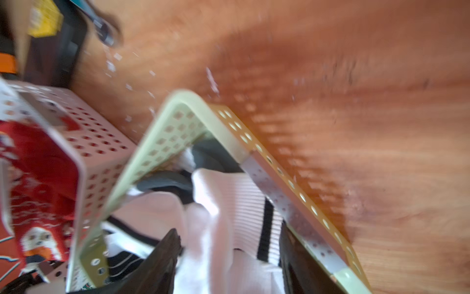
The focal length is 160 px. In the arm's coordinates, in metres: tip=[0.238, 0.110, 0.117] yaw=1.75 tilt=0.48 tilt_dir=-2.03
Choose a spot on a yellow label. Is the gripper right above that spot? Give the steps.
Yellow label: at (46, 17)
Spot straight below the gripper: (266, 175)
Offset right in the image ≈ -0.335 m
Offset up in the image ≈ 0.194 m
Image right, in the arm's axes = (cos(yaw), sin(yaw)) = (cos(1.75), sin(1.75)) = (-0.178, 0.984)
Image up, in the arm's axes = (-sin(yaw), cos(yaw)) = (-0.984, -0.178)
Move = offset right × image right + offset up × image up = -0.335 × (-0.178, 0.984) + 0.194 × (-0.984, -0.178) = (-0.131, -0.364) m
Goal = tip + move = (0.238, 0.110) + (-0.131, -0.364) = (0.107, -0.254) m
Length of the move = √((-0.131)² + (-0.364)²) = 0.387 m
Lined up (within 0.02 m)? 0.387 ≥ 0.02, so no
